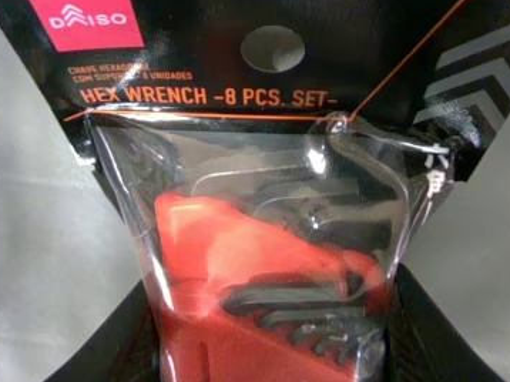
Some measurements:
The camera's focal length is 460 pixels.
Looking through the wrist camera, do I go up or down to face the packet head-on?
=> Up
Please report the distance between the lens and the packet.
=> About 2.9 inches
